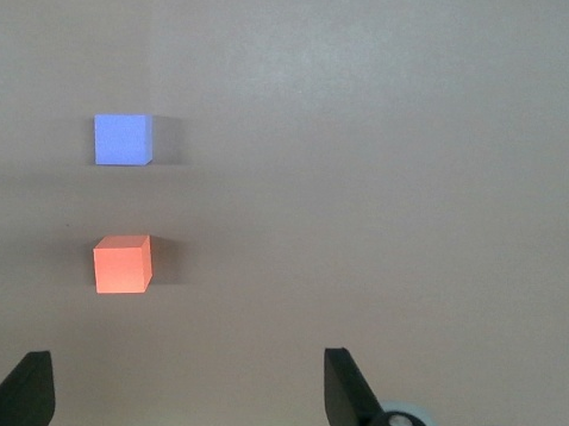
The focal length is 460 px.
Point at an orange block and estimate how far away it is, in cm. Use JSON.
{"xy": [123, 256], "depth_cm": 58.2}
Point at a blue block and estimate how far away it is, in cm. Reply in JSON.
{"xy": [123, 135], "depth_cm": 54.7}
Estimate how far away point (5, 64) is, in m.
0.595
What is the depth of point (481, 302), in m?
0.646
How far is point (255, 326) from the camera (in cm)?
66.0
